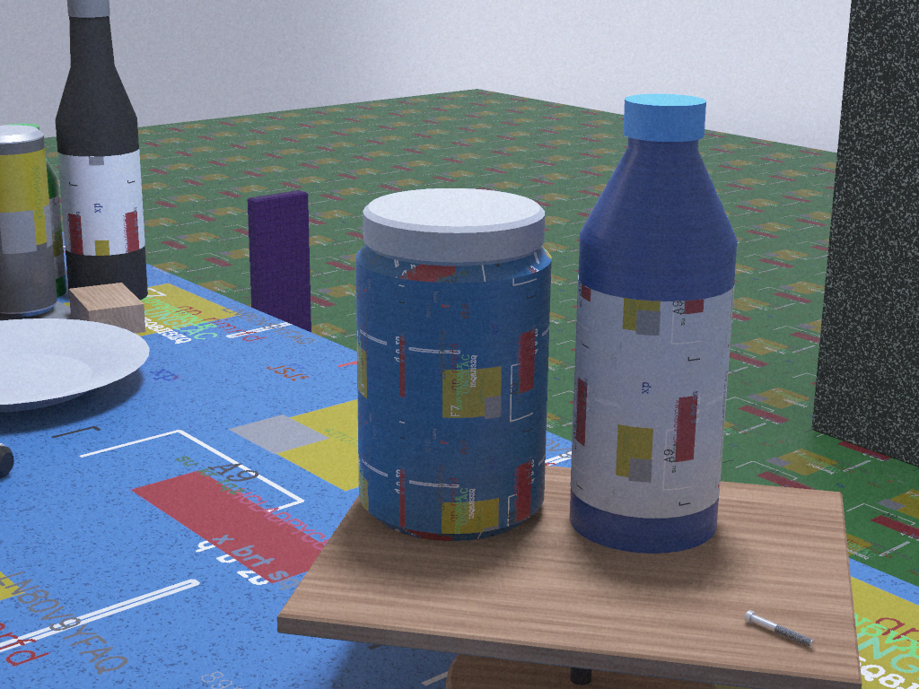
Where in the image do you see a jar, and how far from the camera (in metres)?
[452, 361], 0.536 metres

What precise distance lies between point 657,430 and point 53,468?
39.7 cm

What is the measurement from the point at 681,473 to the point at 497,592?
85 millimetres

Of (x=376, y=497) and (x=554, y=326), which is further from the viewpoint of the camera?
(x=554, y=326)

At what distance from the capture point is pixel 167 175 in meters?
5.120

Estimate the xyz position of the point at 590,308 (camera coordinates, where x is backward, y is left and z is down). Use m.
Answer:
(-0.541, -0.049, -0.014)

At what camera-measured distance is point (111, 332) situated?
97.3cm

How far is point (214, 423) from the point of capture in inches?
34.06

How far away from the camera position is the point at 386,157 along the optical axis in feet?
17.972

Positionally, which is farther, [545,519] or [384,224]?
[545,519]

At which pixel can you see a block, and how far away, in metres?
[108, 306], 1.022 metres

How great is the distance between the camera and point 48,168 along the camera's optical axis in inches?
43.01

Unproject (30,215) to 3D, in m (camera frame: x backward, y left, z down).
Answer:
(-1.036, 0.309, -0.093)

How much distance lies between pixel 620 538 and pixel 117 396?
0.449 meters

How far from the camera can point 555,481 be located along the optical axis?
622mm

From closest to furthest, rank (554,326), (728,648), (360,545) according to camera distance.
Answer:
(728,648) < (360,545) < (554,326)

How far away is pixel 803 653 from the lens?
0.486 meters

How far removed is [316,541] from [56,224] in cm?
49.3

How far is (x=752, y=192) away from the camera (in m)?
4.939
